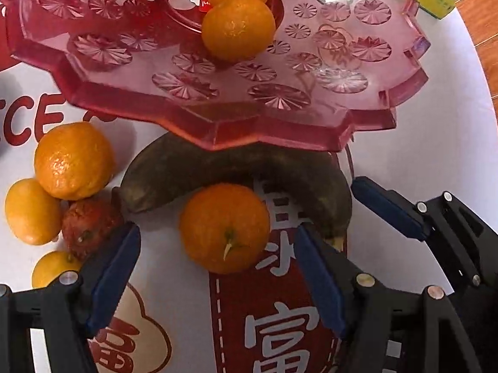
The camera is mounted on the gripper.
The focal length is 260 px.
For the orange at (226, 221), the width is 0.04m.
